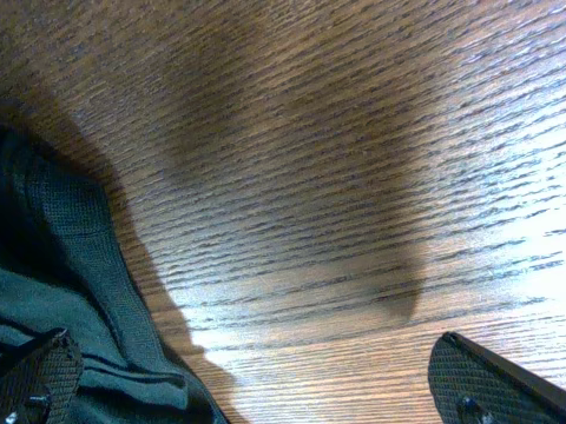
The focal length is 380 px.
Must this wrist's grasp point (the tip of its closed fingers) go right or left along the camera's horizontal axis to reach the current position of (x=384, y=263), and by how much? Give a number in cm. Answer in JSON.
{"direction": "right", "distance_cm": 3.4}

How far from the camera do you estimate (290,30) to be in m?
0.081

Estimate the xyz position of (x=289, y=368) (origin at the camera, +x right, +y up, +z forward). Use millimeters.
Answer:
(2, -52, 129)

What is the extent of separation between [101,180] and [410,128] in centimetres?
8.4

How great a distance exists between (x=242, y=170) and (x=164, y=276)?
0.047 metres

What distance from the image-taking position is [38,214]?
108 millimetres

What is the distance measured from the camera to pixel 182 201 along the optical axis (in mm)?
106

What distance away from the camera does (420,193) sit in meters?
0.093

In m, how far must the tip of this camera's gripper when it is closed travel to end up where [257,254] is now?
0.027

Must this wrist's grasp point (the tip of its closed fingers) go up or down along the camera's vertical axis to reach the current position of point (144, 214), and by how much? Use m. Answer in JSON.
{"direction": "up", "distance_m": 0.034}

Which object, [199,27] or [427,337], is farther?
[427,337]

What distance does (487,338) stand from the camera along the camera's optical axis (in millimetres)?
109

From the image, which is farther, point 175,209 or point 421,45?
point 175,209

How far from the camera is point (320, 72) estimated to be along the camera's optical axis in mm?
84

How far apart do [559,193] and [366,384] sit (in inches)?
3.09

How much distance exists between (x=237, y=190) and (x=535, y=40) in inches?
2.78

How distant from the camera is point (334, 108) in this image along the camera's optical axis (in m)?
0.087

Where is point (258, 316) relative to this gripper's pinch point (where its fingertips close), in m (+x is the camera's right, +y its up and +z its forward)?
(-0.001, 0.002, 0.026)

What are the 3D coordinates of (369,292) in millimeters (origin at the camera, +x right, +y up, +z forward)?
(24, -23, 109)

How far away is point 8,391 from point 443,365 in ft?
0.306

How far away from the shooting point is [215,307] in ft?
0.402

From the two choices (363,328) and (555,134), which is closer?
(555,134)

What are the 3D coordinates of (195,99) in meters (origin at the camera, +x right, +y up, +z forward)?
(-0.022, 0.027, 0.092)

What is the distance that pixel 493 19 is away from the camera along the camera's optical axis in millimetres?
75

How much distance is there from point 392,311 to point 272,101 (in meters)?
0.067
